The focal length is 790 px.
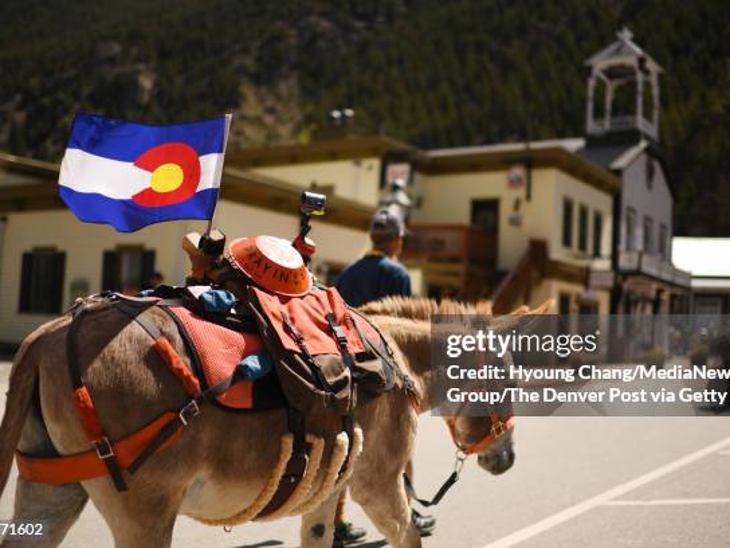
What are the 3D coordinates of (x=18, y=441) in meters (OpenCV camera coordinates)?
(-1.38, 0.67, 3.15)

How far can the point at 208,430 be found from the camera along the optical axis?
3.23 meters

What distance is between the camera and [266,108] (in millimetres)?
75034

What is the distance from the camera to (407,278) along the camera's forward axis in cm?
602

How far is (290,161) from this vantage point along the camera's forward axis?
3172 cm

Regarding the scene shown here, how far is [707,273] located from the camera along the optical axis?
33.6m

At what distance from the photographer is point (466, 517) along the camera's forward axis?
6524mm

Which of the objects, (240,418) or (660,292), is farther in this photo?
(660,292)

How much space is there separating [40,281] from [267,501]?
65.3ft

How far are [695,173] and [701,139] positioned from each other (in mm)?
4459

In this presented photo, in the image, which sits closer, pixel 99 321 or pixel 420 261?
pixel 99 321

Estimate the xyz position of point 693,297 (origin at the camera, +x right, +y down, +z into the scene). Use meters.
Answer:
(15.02, 1.08, 36.50)

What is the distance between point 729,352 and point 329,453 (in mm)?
10910

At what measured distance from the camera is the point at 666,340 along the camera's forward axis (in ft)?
57.4

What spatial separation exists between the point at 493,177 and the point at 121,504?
2817 centimetres

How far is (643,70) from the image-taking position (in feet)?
132

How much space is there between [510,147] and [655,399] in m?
21.8

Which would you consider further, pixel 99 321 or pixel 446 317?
pixel 446 317

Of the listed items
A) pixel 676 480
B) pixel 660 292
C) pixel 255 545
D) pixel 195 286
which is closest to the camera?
pixel 195 286

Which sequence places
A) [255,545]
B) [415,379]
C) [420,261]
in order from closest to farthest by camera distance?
[415,379] < [255,545] < [420,261]

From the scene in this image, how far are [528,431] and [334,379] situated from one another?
9.11 metres

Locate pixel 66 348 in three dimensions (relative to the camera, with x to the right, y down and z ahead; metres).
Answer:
(-1.18, 0.29, 3.13)

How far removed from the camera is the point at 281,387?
3.47 meters
